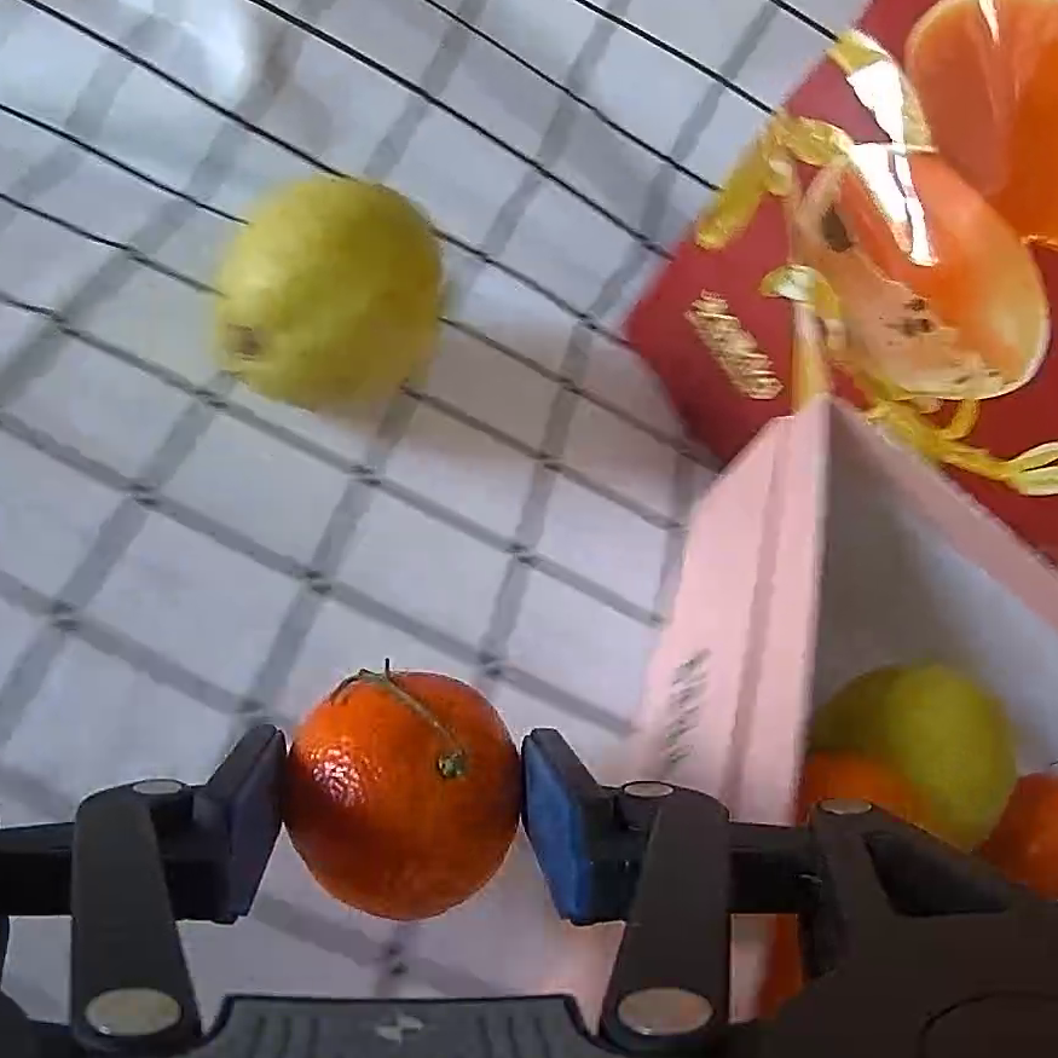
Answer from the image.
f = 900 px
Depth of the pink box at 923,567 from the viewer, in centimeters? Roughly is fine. 24 centimeters
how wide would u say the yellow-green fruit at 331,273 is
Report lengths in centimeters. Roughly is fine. 6 centimeters
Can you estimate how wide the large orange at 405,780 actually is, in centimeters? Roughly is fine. 3 centimeters
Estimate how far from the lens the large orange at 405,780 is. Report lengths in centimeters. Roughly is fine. 11 centimeters
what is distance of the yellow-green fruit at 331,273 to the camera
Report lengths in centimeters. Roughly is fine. 21 centimeters
